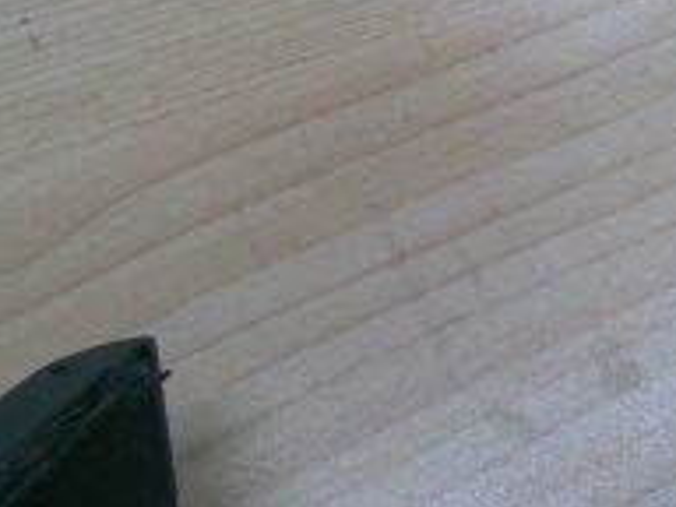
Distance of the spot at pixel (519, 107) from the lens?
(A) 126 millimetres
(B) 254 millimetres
(A) 126 millimetres
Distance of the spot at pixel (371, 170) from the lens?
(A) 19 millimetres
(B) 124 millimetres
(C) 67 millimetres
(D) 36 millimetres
(B) 124 millimetres
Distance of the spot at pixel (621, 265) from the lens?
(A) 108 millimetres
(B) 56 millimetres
(A) 108 millimetres
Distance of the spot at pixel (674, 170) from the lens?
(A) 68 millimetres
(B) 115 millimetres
(B) 115 millimetres
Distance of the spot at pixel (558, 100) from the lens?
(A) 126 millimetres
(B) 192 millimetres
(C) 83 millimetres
(A) 126 millimetres
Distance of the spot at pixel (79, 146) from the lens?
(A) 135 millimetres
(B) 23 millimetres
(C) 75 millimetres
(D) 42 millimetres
(A) 135 millimetres
